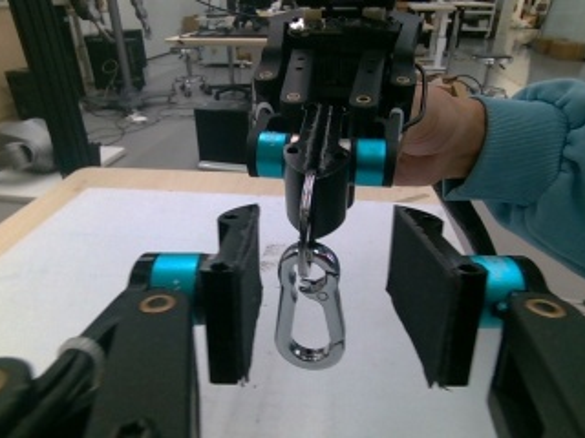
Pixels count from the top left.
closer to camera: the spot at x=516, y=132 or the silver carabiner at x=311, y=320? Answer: spot at x=516, y=132
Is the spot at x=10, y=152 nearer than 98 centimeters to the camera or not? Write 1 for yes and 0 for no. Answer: 0
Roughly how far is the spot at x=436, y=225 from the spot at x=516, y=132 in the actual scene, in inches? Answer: 7.4
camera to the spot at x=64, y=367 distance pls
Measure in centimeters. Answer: 5.6
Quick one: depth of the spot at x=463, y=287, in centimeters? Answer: 7.4
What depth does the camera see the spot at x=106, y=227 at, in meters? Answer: 0.478
